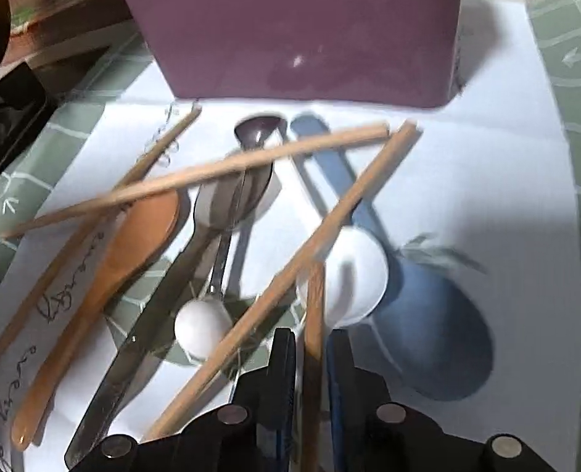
[request] Is distance camera to the brown spoon at (127, 255) smaller than 100 millimeters? Reply YES or NO.
[reply] NO
[request] what's the real distance the blue scoop at (430, 341) to the white spoon at (353, 279)
No need to be exact. Answer in a sentence.
[reply] The distance from the blue scoop at (430, 341) to the white spoon at (353, 279) is 36 millimeters.
[request] distance camera the point at (305, 258)
No need to be exact. Answer in a sentence.
[reply] The distance between the lens and the point at (305, 258) is 141 millimeters.
[request] Estimate the camera's range to the white spoon at (353, 279). No need to be exact. Answer in a sentence.
[reply] The distance from the camera to the white spoon at (353, 279) comes out to 137 millimeters.
[request] Depth comparison between the point at (515, 90) and the point at (228, 387): which is farther? Answer in a sentence.
[reply] Ranking the point at (515, 90) and the point at (228, 387) by depth, the farther comes out as the point at (515, 90).
[request] Looking at this photo, is the blue scoop at (430, 341) farther from the camera than the point at (471, 160)? Reply YES or NO.
[reply] NO
[request] Is the gap between the camera and the point at (568, 202) smaller than 80 millimeters? Reply YES or NO.
[reply] NO
